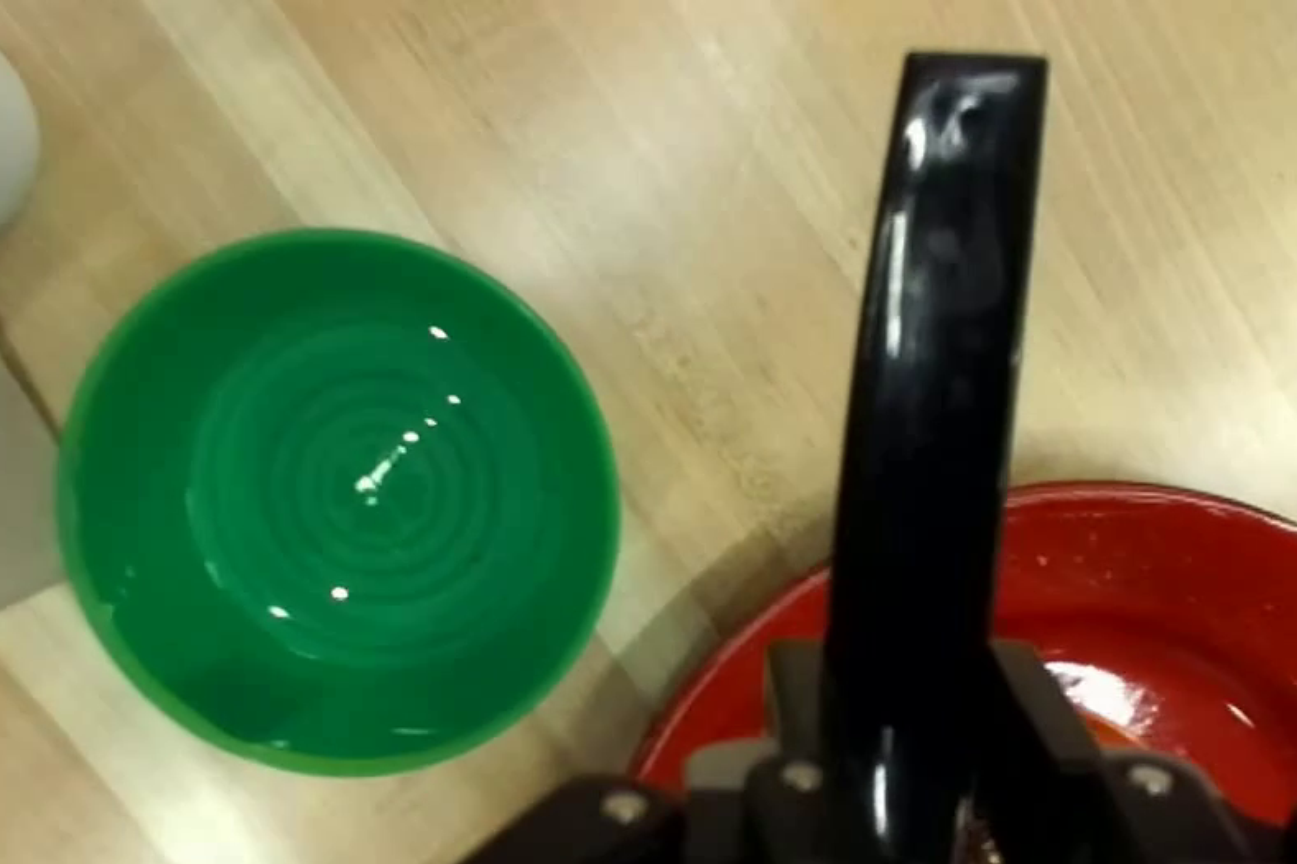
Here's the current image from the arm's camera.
Report the depth value at the green bowl. (in mm) Answer: 270 millimeters.
Quick check: width of the green bowl? (in mm) Answer: 119 millimeters.
